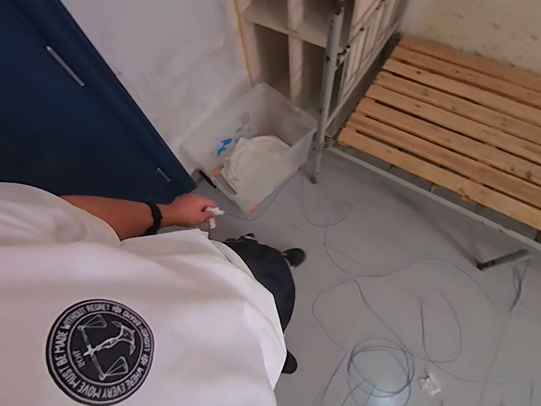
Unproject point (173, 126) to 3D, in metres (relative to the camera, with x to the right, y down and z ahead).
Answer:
(-0.507, -0.401, 1.449)

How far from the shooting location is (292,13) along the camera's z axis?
4.091ft

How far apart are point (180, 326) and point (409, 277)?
155.6 cm

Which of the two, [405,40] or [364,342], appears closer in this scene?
[364,342]

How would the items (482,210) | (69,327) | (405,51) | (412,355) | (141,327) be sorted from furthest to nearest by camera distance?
(405,51) > (412,355) > (482,210) > (141,327) > (69,327)

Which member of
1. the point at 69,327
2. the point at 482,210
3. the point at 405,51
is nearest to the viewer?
the point at 69,327

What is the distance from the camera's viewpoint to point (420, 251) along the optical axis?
1.53m

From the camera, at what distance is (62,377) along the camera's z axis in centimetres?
14.1

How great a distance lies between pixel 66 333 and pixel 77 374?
2.3 centimetres

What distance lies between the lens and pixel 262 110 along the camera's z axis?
1724 millimetres

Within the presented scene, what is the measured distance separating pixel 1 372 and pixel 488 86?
1.97m

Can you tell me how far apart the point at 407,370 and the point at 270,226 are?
100.2 centimetres

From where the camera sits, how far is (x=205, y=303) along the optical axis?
0.938 ft

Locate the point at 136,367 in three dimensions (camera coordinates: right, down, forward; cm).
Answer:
(-8.3, 10.2, 17.2)

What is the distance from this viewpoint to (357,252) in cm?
160.0

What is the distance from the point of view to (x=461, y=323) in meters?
1.39

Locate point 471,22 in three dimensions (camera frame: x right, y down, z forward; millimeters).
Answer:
(1070, -960, 1481)

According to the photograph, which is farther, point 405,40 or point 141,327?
point 405,40

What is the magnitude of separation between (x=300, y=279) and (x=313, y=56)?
3.900 ft

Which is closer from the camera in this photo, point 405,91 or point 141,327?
point 141,327

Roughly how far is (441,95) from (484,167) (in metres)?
0.43

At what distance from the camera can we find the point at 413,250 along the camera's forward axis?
5.060ft

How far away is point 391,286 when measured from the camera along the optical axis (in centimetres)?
151.7
